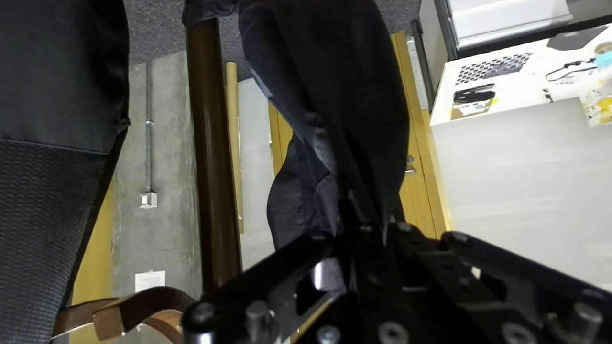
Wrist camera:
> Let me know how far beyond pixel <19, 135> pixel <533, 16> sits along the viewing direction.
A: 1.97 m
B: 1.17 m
B
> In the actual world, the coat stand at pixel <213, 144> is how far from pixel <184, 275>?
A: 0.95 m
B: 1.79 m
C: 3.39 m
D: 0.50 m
B
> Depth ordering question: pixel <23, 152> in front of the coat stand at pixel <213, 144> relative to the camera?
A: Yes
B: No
A
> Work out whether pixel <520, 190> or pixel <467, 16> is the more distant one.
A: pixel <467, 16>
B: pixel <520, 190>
B
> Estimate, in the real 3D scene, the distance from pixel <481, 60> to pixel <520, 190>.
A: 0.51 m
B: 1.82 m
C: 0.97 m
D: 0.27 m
C
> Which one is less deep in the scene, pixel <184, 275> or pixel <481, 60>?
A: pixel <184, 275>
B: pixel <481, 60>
B
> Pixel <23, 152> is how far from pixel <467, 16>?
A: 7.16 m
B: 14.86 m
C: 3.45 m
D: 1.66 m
D
